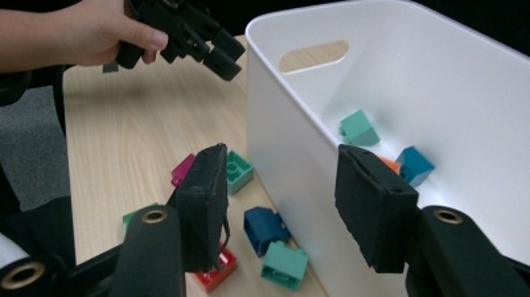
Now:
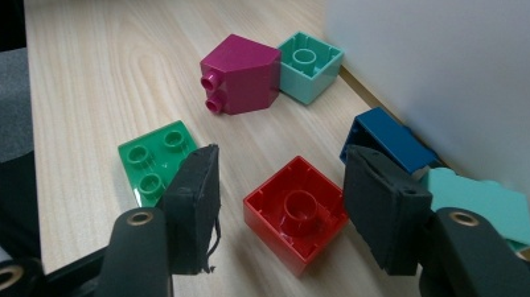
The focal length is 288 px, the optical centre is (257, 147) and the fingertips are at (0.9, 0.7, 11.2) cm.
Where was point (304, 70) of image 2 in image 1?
[229, 177]
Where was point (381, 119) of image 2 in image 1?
[258, 214]
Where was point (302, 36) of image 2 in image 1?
[232, 153]
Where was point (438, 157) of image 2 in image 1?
[289, 233]
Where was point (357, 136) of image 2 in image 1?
[245, 223]
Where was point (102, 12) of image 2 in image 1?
[115, 115]
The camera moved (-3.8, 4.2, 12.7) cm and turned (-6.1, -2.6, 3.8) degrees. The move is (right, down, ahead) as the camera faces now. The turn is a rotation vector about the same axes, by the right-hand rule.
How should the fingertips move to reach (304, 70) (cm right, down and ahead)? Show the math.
Same point in image 1: (229, 177)
Lens distortion: small
Corrected for the turn = (229, 177) rotated by (6.1, 2.6, -3.8) degrees = (243, 148)
Parallax in y = 148 - 70 = 78 px
Pixels from centre = 148 - 147 = 1 px
Depth = (focal length * move down - pixels from centre * move ahead) / parallax = (288 * 4.2 - 1 * 12.7) / 78 = (1209.6 - 12.7) / 78 = 1196.9 / 78 = 15.3 cm
Right of the camera = (x - centre x) * depth / focal length = (304 - 257) * 15.3 / 288 = 2.5 cm
Down from the camera = (y - centre y) * depth / focal length = (70 - 147) * 15.3 / 288 = -4.1 cm
From the fingertips = (right, down, depth) - fingertips = (2.5, -4.1, 15.3) - (0.9, 0.7, 11.2) = (1.6, -4.8, 4.1) cm
Between the fingers? no
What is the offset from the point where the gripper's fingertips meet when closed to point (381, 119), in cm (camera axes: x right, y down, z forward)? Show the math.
Same point in image 1: (258, 214)
Lens distortion: small
Corrected for the turn = (258, 214) rotated by (6.1, 2.6, -3.8) degrees = (274, 182)
Parallax in x = 274 - 381 = -107 px
Pixels from centre = 274 - 257 = 17 px
Depth = (focal length * move right - pixels from centre * move ahead) / parallax = (288 * (-3.8) - 17 * 12.7) / (-107) = (-1094.4 - 215.9) / (-107) = -1310.3 / (-107) = 12.2 cm
Right of the camera = (x - centre x) * depth / focal length = (381 - 257) * 12.2 / 288 = 5.3 cm
Down from the camera = (y - centre y) * depth / focal length = (119 - 147) * 12.2 / 288 = -1.2 cm
From the fingertips = (right, down, depth) - fingertips = (5.3, -1.2, 12.2) - (0.9, 0.7, 11.2) = (4.4, -1.9, 1.0) cm
Between the fingers? maybe
